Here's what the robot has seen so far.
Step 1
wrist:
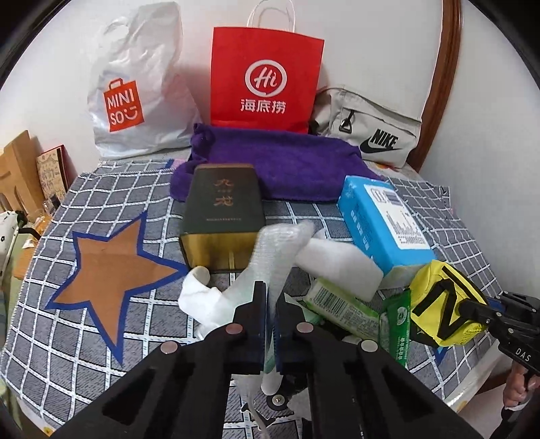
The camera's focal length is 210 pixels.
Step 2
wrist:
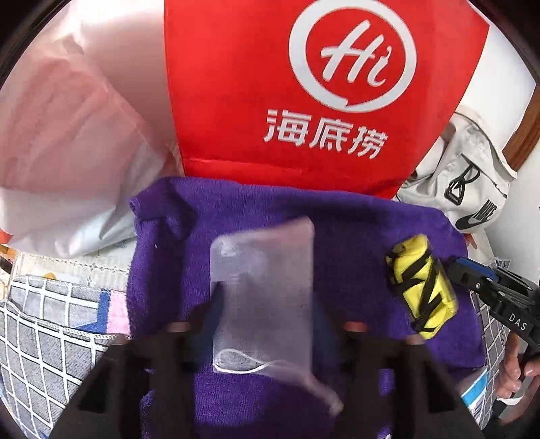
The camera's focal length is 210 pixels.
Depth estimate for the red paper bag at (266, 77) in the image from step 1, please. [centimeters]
33.2cm
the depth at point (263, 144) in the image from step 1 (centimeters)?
41.6cm
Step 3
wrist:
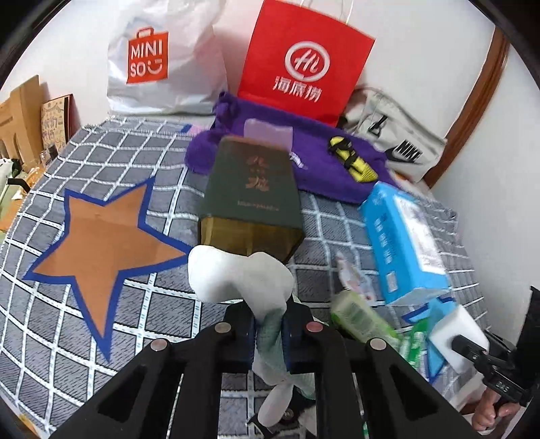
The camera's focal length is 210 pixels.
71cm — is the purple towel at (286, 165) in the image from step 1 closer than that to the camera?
yes
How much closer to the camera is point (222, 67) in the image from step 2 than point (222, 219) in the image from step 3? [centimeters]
4.9cm
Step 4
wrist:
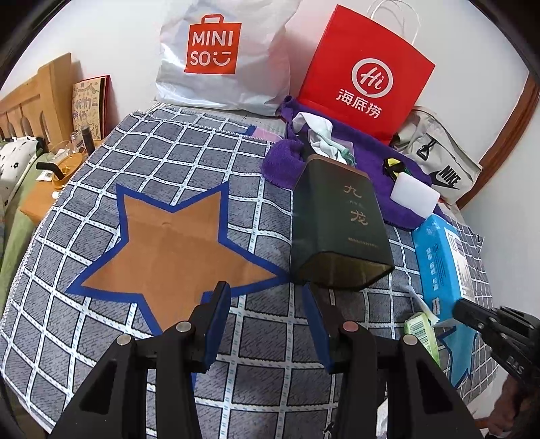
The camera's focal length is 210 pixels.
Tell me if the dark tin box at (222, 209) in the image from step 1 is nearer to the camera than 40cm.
yes
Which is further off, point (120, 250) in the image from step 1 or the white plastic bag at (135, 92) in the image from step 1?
the white plastic bag at (135, 92) in the image from step 1
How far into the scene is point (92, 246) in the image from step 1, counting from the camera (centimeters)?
19.9cm
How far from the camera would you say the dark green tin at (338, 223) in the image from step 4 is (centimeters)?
15.2cm
